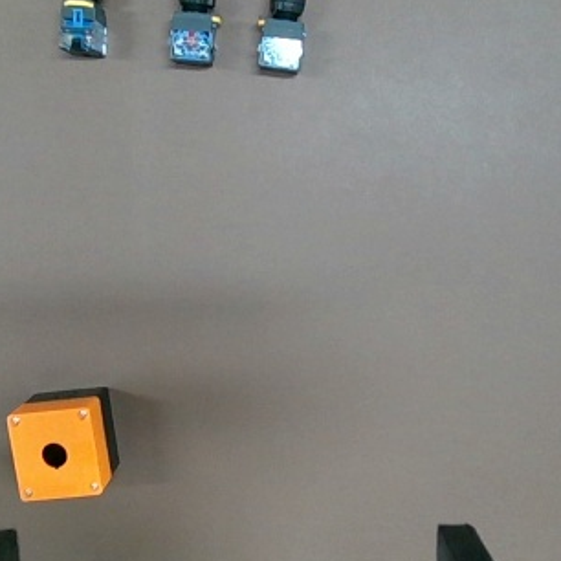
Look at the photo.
Would a ruler show the orange box at (61, 433) as wider than 4 centimeters? (Y/N)
Y
Depth of the orange box at (61, 433) from the viewer? A rough figure will do.
Approx. 59 centimeters
